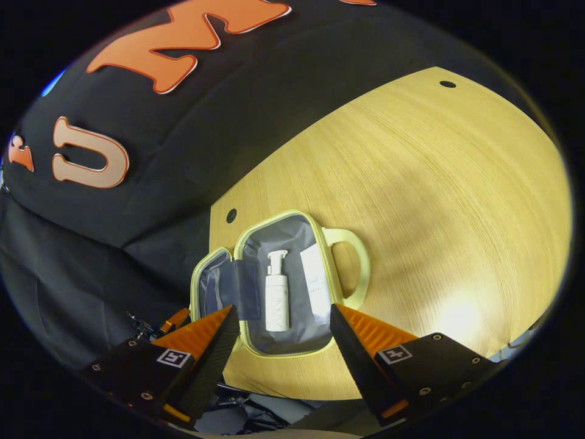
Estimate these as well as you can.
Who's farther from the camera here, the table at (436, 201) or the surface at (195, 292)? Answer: the surface at (195, 292)
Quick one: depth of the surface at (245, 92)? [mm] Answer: 348 mm
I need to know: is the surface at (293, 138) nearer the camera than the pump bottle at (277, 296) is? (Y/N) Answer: N
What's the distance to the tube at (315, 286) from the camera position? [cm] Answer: 31.7 cm
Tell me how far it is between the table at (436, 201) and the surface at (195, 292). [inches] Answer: 24.2 in
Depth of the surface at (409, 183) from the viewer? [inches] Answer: 12.2 in
